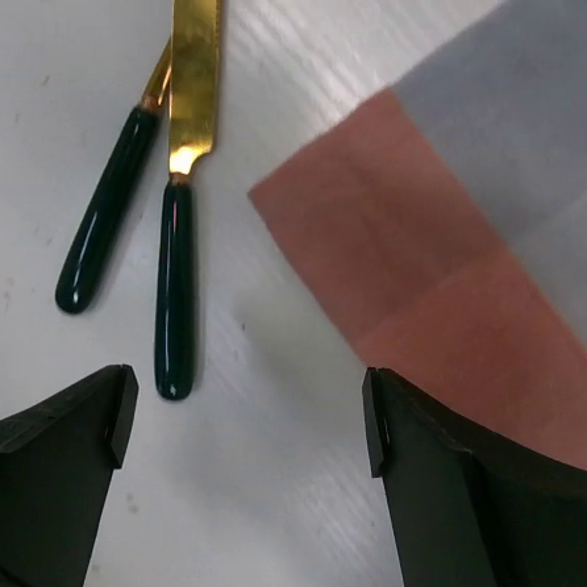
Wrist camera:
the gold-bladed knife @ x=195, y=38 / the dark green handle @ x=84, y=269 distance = 0.092 m
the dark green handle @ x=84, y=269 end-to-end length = 0.081 m
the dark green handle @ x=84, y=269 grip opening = 0.013 m
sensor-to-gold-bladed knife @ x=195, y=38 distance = 0.174 m
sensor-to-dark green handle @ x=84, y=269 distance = 0.197 m
